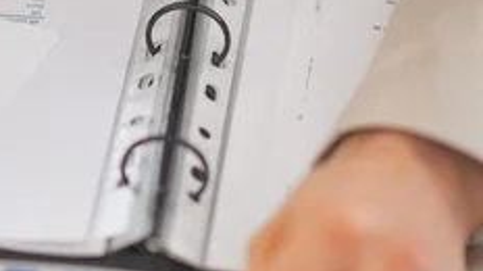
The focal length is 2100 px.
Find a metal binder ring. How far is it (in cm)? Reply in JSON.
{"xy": [180, 144], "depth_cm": 80.4}
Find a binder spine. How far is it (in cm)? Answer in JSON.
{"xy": [192, 30], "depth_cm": 86.2}
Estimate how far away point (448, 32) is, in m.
0.803
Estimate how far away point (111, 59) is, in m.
0.862
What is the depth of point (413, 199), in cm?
74.8
